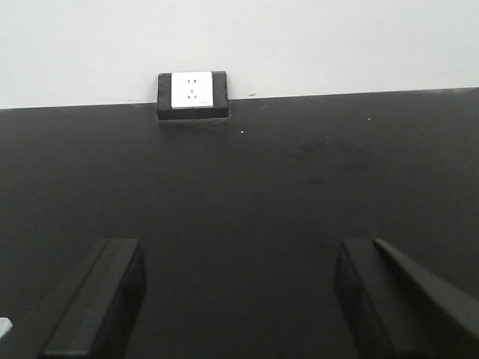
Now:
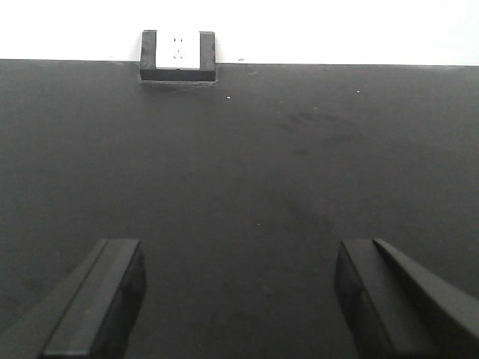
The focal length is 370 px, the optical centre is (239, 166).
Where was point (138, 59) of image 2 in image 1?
[155, 101]
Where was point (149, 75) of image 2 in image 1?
[165, 115]
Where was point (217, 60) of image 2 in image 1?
[229, 97]
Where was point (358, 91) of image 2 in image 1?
[369, 119]
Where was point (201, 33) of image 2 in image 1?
[213, 73]
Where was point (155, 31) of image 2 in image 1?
[170, 74]
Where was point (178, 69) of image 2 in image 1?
[192, 107]
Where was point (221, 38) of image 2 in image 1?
[232, 76]
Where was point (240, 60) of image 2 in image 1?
[252, 96]
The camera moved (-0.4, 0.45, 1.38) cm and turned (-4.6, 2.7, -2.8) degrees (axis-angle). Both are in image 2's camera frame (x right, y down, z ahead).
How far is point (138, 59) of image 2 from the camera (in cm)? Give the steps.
Match in image 1: (155, 101)
Lens distortion: small
With the camera's turn undone = (155, 101) rotated by (4.6, -2.7, 2.8) degrees = (139, 64)
Parallax in y = 64 − 59 = 5 px, too small to triangulate
Estimated depth ≈ 79.0 cm
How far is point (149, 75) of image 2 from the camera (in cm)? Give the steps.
Match in image 1: (165, 115)
Lens distortion: small
With the camera's turn undone = (165, 115) rotated by (4.6, -2.7, 2.8) degrees = (149, 80)
Parallax in y = 80 − 75 = 5 px, too small to triangulate
Estimated depth ≈ 72.1 cm
